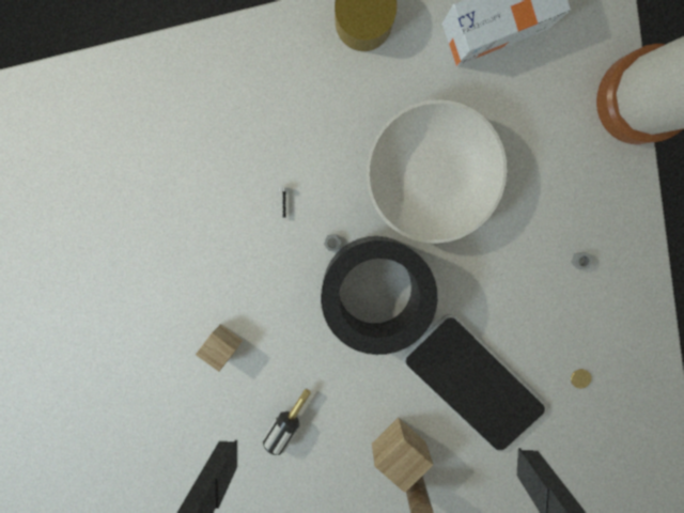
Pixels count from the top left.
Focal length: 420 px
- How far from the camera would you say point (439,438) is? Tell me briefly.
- Seen from the camera, point (439,438) lies at a depth of 46.2 centimetres.
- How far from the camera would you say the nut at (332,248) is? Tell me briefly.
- Seen from the camera, the nut at (332,248) lies at a depth of 42.4 centimetres.
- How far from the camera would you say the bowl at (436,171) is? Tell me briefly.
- Seen from the camera, the bowl at (436,171) lies at a depth of 41.9 centimetres.
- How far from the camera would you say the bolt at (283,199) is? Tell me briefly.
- Seen from the camera, the bolt at (283,199) lies at a depth of 41.8 centimetres.
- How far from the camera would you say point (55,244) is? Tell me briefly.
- Seen from the camera, point (55,244) lies at a depth of 43.1 centimetres.
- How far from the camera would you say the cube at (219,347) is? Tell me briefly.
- Seen from the camera, the cube at (219,347) lies at a depth of 41.6 centimetres.
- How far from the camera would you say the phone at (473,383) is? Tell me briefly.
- Seen from the camera, the phone at (473,383) lies at a depth of 44.5 centimetres.
